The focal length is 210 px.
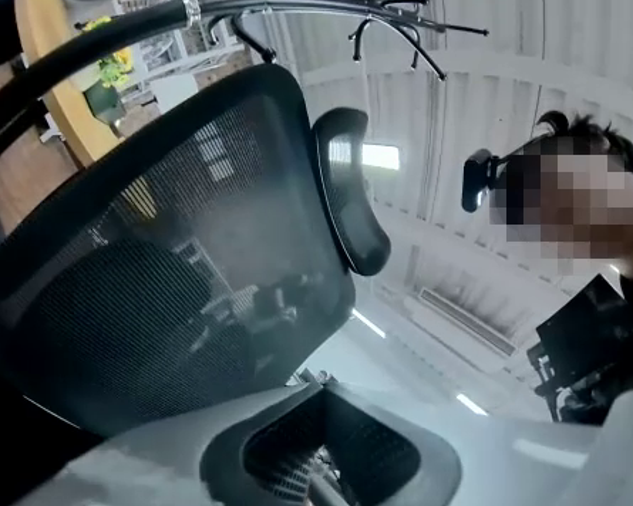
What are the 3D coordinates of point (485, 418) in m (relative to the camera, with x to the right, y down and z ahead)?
(2.793, 2.655, 2.343)

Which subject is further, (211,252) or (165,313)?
(211,252)

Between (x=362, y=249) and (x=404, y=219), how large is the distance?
2.18 metres

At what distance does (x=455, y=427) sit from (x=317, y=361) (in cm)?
273.2

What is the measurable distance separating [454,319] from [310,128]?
2.60 metres

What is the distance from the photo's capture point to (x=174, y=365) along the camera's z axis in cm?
20.8

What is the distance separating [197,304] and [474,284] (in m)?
2.67

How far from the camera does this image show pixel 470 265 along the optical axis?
6.186 ft

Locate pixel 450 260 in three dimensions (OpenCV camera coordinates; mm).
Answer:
(1413, 62, 2058)

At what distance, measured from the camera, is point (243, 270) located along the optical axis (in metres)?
0.27

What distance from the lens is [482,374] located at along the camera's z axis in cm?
215.7

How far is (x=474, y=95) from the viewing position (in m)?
1.24

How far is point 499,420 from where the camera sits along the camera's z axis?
7.284ft

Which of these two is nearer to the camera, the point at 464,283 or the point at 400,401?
the point at 464,283

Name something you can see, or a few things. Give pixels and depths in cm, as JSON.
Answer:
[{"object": "backrest", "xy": [142, 289], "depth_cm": 17.8}]

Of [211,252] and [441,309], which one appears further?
[441,309]

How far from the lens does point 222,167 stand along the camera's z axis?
0.753ft

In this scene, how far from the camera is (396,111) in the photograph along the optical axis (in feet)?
6.01
